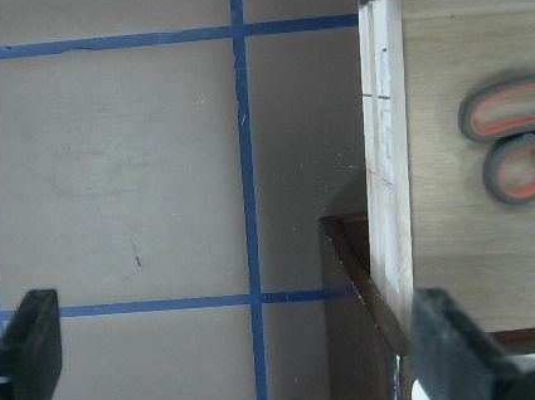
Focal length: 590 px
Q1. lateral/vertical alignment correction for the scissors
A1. Right 0.194 m / up 0.018 m

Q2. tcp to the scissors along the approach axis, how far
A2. 0.219 m

